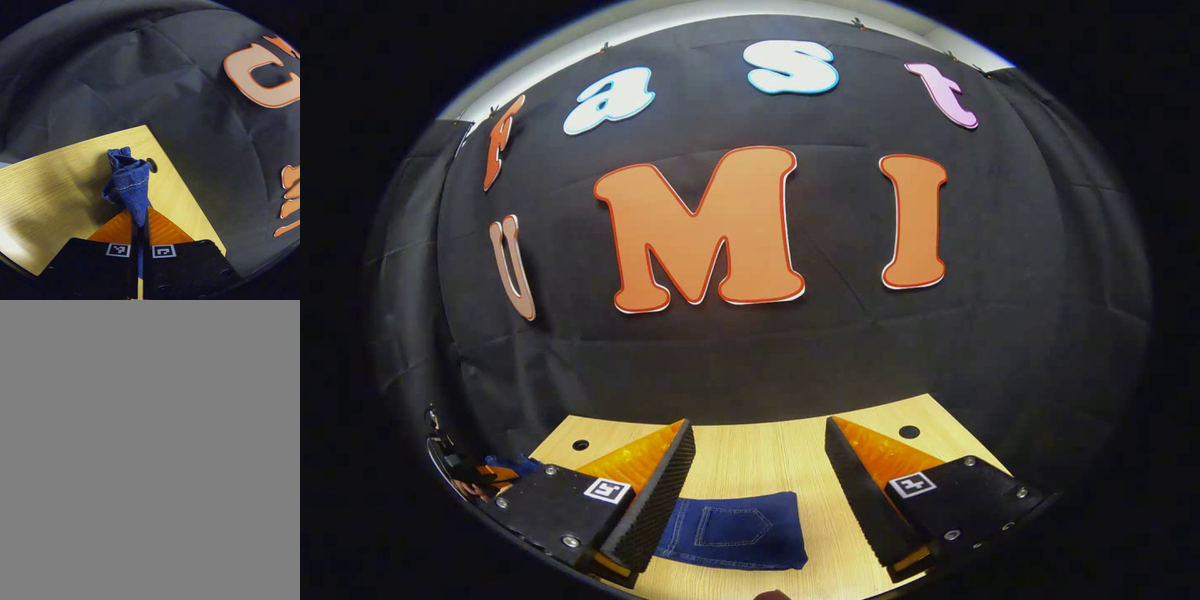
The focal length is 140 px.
**Question:** camera distance: point (121, 58) less than the dark blue denim jeans located at (129, 183)? Write 1 for yes and 0 for no.
**Answer:** 0

**Question:** What's nearer the camera in this picture, point (193, 218) or the light wooden tabletop located at (42, 188)?
**Answer:** the light wooden tabletop located at (42, 188)

**Question:** Distance from camera to point (66, 148): does it exceed 300 mm? Write 1 for yes and 0 for no.
**Answer:** 0

**Question:** Need depth of point (235, 229) from the camera. (Unit: millimeters) A rough figure will do.
**Answer:** 522 mm

**Question:** Estimate the camera's range to point (181, 102). (Unit: millimeters) A rough figure will do.
**Answer:** 442 mm

